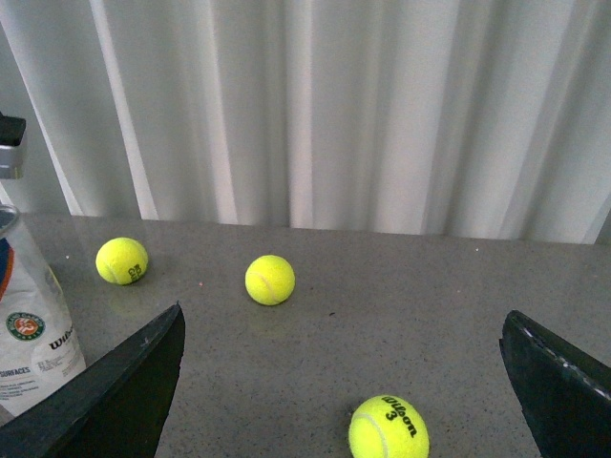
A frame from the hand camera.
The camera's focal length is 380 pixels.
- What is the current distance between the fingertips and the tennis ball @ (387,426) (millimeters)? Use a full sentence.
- Measured from the fingertips, the tennis ball @ (387,426) is 255 mm away.
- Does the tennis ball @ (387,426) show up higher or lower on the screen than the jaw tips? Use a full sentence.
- The tennis ball @ (387,426) is lower in the frame.
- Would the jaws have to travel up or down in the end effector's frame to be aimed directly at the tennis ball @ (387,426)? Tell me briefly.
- The gripper should go down.
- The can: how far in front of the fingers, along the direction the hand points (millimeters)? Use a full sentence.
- The gripper's remaining advance to be level with the can is 142 mm.
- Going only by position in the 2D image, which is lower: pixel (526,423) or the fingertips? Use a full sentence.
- Pixel (526,423) is lower in the 2D image.
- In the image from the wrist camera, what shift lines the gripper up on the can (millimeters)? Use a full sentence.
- For the TCP to aim directly at the can, the required in-plane correction is 227 mm to the left and 173 mm down.
